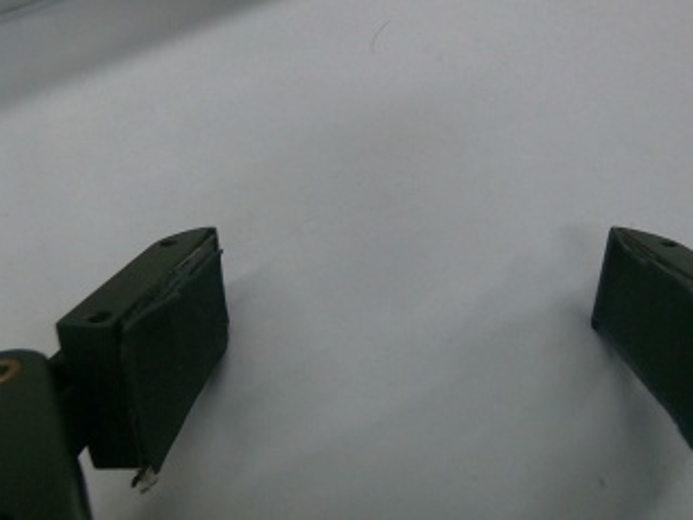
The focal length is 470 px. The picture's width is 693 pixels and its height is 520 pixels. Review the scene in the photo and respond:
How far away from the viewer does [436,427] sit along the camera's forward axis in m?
0.093

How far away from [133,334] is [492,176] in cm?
9.1

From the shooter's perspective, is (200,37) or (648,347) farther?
(200,37)

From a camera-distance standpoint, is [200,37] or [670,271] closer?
[670,271]

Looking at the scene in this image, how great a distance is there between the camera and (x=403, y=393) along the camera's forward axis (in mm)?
96

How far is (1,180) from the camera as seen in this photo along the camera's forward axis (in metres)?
0.126

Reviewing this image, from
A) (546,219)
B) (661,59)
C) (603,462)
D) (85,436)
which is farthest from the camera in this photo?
(661,59)

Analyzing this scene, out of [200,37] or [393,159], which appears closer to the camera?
[393,159]

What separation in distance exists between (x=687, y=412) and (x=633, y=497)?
0.029m

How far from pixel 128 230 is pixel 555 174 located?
0.351ft

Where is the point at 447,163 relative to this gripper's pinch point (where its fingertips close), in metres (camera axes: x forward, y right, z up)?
(0.010, 0.008, 0.027)

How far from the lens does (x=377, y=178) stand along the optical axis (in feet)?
0.392

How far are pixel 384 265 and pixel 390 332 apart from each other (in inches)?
0.64

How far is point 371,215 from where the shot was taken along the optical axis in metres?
0.115

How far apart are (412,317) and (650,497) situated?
2.26 inches

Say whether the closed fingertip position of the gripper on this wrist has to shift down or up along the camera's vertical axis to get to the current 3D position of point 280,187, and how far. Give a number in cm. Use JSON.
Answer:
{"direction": "up", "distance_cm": 2.0}

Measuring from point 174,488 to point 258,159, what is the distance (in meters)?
0.078

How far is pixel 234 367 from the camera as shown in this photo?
10.1 centimetres

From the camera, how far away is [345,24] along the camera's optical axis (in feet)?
0.473

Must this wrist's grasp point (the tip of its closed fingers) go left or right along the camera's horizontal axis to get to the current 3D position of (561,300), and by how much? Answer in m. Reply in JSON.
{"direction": "right", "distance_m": 0.030}

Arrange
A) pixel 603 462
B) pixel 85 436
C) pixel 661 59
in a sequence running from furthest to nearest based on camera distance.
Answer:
pixel 661 59, pixel 603 462, pixel 85 436

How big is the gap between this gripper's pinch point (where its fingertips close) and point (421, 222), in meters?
0.012

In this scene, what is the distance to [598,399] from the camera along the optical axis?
3.67 inches

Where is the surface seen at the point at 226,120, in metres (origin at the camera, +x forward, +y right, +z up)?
(0.130, -0.032, 0.038)

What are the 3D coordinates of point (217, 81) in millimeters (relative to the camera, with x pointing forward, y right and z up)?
(137, -36, 51)

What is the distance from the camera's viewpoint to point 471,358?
9.8 cm

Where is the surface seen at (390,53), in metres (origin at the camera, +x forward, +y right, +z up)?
(0.138, 0.013, 0.061)
